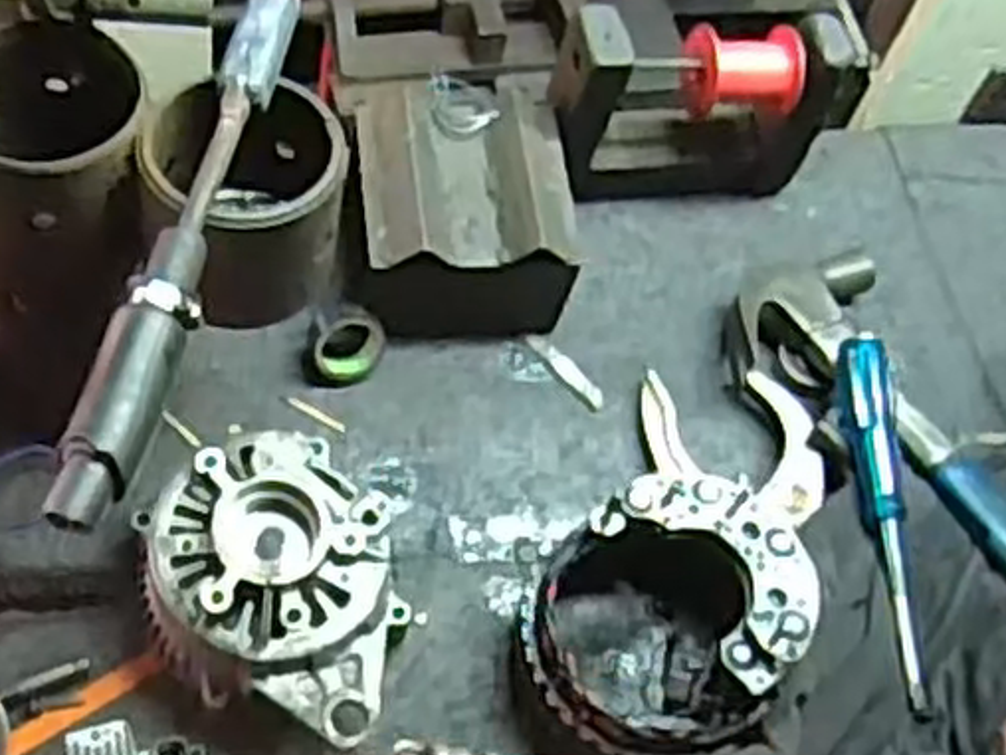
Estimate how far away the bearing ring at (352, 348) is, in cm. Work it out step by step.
Edges: (347, 310), (347, 386)
True span across the line of sight ≈ 4.3 cm
Span in pixels = 386 - 310 = 76 px
Focal length ≈ 1330 px
Distance = focal length × true span / span in pixels = 1330 × 4.3 / 76 = 75.2 cm
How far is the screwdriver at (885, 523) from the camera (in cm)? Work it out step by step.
Edges: (870, 334), (913, 713)
True span across the line of sight ≈ 20.0 cm
Span in pixels = √((913 - 870)² + (713 - 334)²) = 381 px
Distance = focal length × true span / span in pixels = 1330 × 20.0 / 381 = 69.8 cm
